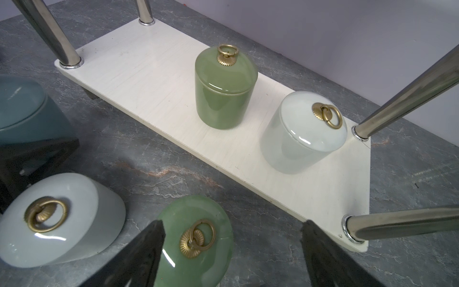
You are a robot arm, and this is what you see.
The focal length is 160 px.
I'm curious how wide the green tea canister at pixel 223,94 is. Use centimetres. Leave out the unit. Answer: 7.0
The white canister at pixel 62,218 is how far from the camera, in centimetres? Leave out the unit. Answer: 13.8
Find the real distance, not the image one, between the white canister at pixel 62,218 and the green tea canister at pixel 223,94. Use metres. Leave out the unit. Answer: 0.180
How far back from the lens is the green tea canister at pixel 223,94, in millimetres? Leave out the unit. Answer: 177
